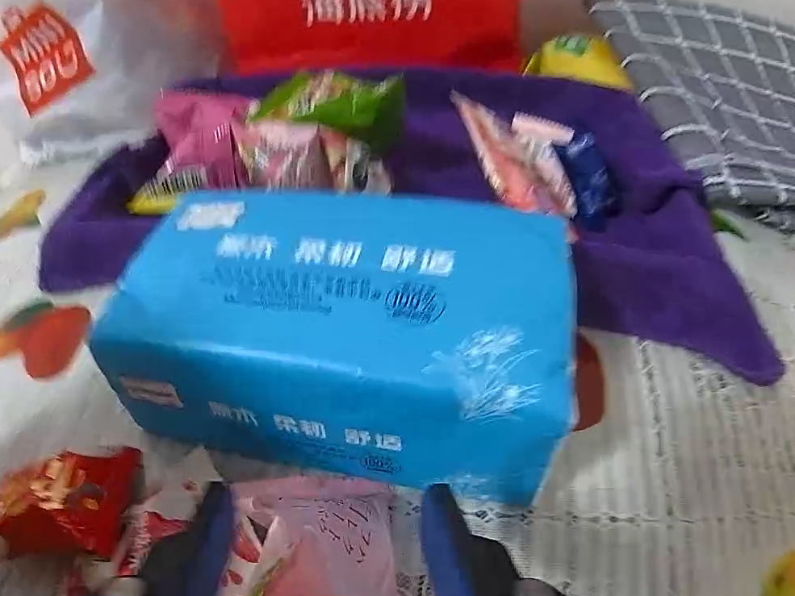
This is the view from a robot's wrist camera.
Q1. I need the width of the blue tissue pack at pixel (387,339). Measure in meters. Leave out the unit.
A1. 0.097

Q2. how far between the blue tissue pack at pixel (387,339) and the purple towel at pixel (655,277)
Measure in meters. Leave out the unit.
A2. 0.126

